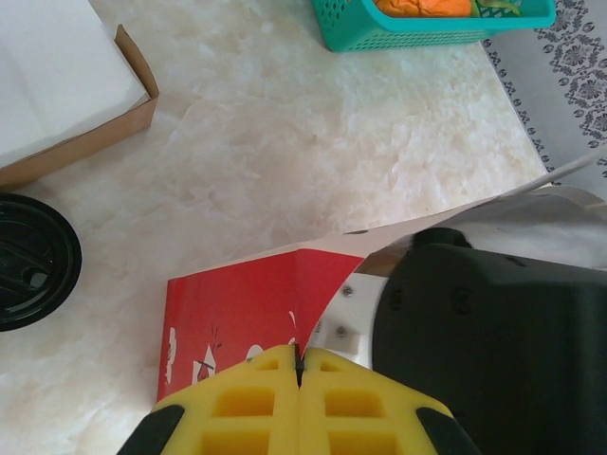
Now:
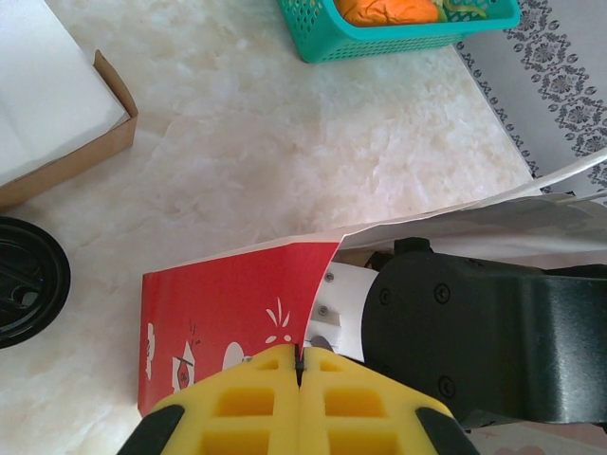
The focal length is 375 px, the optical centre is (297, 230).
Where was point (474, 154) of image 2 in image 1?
[495, 157]
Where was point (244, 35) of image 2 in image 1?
[269, 18]
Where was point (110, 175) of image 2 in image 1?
[125, 157]
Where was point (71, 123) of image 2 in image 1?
[89, 100]
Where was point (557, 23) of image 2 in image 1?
[592, 25]
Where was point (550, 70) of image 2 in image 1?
[580, 74]
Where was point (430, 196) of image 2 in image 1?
[447, 197]
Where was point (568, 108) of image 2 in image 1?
[595, 115]
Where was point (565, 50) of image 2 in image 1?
[598, 54]
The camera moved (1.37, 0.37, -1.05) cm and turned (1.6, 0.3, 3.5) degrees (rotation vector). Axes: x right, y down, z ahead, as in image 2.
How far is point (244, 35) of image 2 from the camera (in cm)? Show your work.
Match in image 1: (269, 18)
Lens distortion: small
Without the rotation = (269, 18) rotated by (-1.6, -0.3, -3.5) degrees = (255, 34)
Shift in x = 255 - 244 = 11 px
Pixels from centre = 255 - 297 = -42 px
Depth = (focal length * move right - pixels from centre * move ahead) / shift = (375 * 1.37 - (-42) * (-1.05)) / 11 = (513.75 - 44.1) / 11 = 469.65 / 11 = 42.7 cm
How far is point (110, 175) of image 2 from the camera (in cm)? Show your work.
Match in image 1: (125, 157)
Lens distortion: small
Without the rotation = (125, 157) rotated by (-1.6, -0.3, -3.5) degrees = (120, 178)
Shift in x = 120 - 110 = 10 px
Pixels from centre = 120 - 297 = -177 px
Depth = (focal length * move right - pixels from centre * move ahead) / shift = (375 * 1.37 - (-177) * (-1.05)) / 10 = (513.75 - 185.85) / 10 = 327.9 / 10 = 32.8 cm
